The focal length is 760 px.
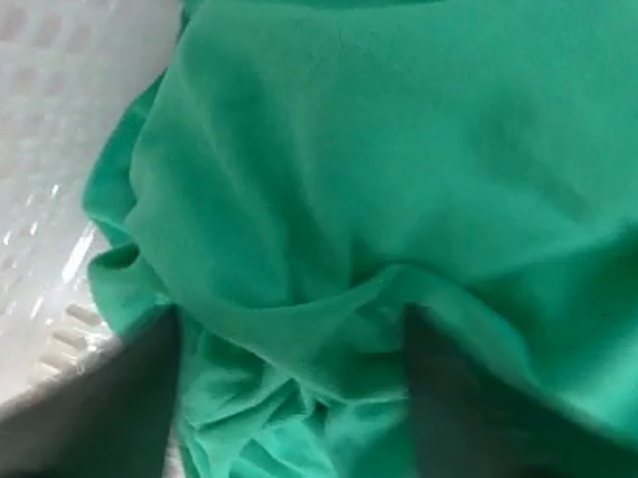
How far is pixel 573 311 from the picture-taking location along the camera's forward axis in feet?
0.486

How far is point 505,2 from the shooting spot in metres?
0.126

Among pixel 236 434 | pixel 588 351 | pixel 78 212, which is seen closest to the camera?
pixel 588 351

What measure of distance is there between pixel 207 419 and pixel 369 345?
0.136ft

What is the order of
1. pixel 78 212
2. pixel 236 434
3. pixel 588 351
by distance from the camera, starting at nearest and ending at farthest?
pixel 588 351 → pixel 236 434 → pixel 78 212

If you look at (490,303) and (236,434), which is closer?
(490,303)

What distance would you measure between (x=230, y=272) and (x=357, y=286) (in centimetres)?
2.4

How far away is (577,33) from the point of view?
0.125 m

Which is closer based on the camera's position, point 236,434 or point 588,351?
point 588,351

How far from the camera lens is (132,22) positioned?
185mm

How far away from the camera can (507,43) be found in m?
0.126

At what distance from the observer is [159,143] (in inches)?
6.12

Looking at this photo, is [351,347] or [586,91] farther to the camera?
[351,347]

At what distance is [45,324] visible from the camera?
0.759 ft

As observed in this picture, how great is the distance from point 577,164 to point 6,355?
0.591 ft

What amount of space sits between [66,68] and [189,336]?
2.53 inches

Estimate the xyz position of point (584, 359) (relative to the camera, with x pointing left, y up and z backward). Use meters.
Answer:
(-0.051, -0.023, -0.146)

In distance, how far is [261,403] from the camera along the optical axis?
0.526ft

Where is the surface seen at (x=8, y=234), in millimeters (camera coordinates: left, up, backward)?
(79, 1, -189)

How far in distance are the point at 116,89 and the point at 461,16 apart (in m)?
0.107

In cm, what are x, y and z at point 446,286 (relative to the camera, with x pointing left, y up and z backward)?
(-2.4, -0.9, -14.2)

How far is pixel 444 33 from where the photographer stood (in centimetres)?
12.8

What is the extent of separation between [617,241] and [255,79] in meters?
0.074
